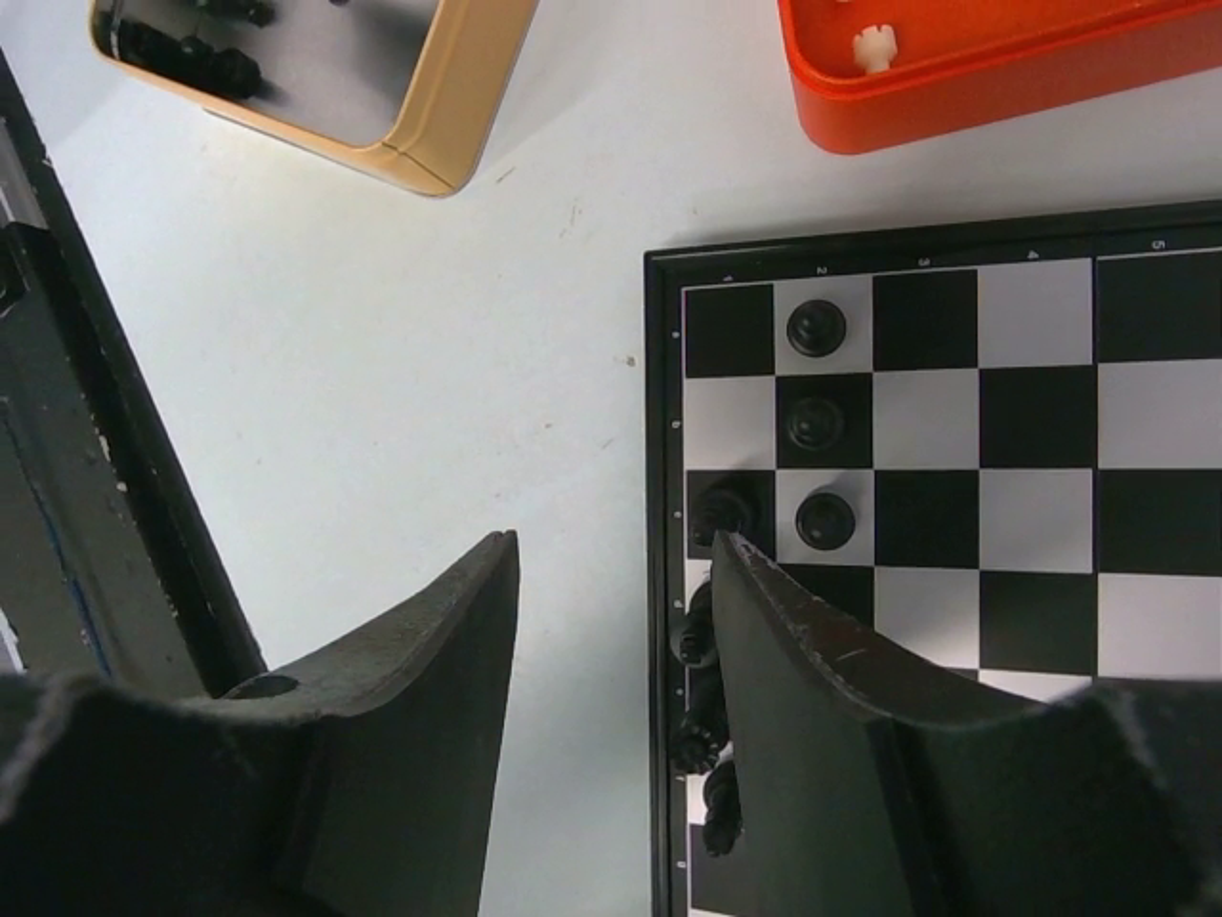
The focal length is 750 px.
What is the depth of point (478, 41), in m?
0.305
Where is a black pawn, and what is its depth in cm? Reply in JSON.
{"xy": [816, 329], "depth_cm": 26.8}
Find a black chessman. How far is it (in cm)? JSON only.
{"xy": [722, 803], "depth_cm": 27.2}
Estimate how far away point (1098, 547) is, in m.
0.249
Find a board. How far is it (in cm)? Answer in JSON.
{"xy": [1016, 440], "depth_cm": 25.6}
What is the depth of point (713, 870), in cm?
29.4
